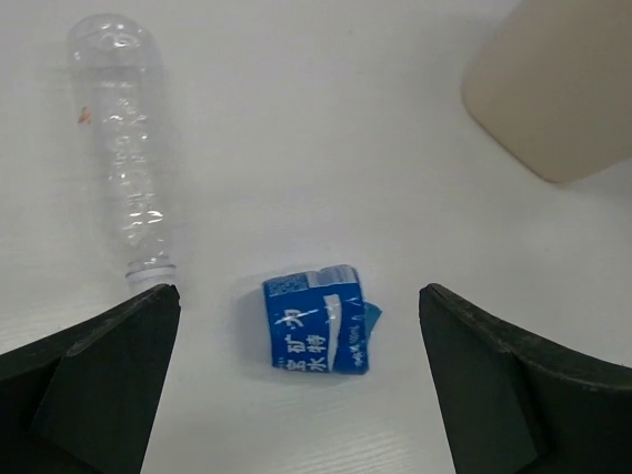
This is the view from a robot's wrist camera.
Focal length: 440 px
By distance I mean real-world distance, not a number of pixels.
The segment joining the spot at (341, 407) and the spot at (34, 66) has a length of 365 mm.
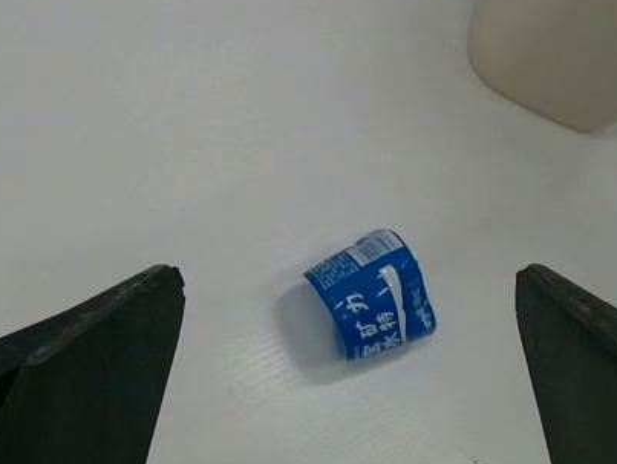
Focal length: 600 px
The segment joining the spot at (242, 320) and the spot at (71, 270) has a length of 111 mm.
